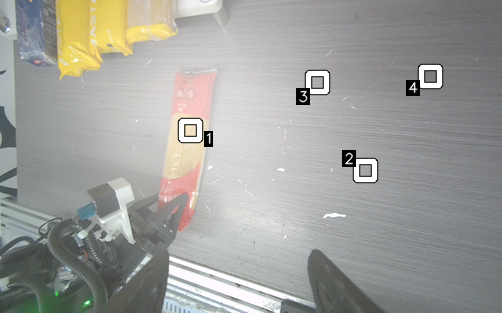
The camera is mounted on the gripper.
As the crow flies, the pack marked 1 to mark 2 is 11.7 in.
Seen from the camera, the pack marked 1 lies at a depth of 12.1 in.
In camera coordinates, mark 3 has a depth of 11.4 in.
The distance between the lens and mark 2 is 11.1 in.
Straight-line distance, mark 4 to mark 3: 6.0 in.
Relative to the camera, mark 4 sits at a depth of 9.9 in.
